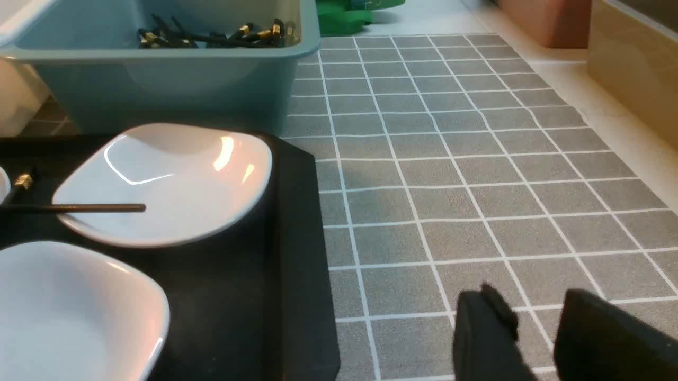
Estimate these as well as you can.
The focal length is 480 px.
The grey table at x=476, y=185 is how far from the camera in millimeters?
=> Roughly 377 millimeters
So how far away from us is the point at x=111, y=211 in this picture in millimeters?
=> Roughly 313 millimeters
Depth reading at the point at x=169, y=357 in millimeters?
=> Roughly 249 millimeters
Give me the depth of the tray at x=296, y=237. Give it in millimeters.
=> Roughly 285 millimeters
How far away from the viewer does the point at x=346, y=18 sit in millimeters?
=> Roughly 616 millimeters
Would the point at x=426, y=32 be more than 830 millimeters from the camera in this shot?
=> No
